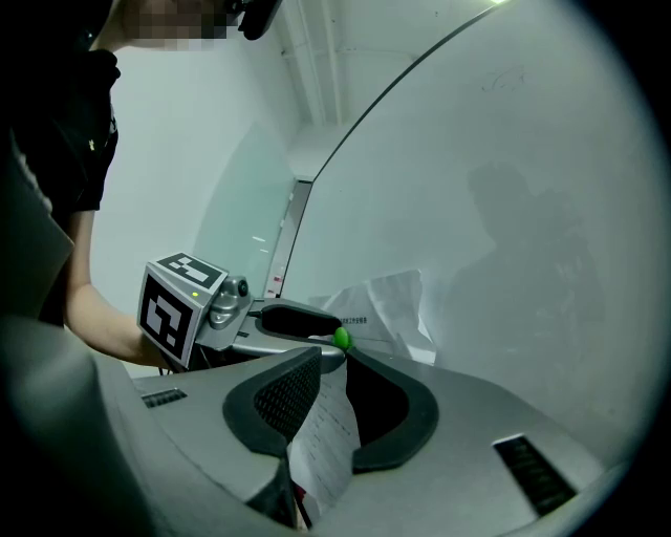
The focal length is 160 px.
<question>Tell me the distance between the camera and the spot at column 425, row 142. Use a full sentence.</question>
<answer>Along the camera's viewing axis, the spot at column 425, row 142 is 13 centimetres out.</answer>
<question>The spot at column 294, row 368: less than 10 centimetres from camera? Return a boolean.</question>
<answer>true</answer>
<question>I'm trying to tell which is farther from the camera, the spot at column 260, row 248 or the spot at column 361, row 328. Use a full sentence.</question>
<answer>Of the two, the spot at column 260, row 248 and the spot at column 361, row 328, the farther is the spot at column 260, row 248.</answer>
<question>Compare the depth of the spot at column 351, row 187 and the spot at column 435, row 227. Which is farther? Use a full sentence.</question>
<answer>Out of the spot at column 351, row 187 and the spot at column 435, row 227, the one further from the camera is the spot at column 351, row 187.</answer>
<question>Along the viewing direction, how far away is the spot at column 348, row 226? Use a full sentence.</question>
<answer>The camera sees the spot at column 348, row 226 at a depth of 25 centimetres.</answer>
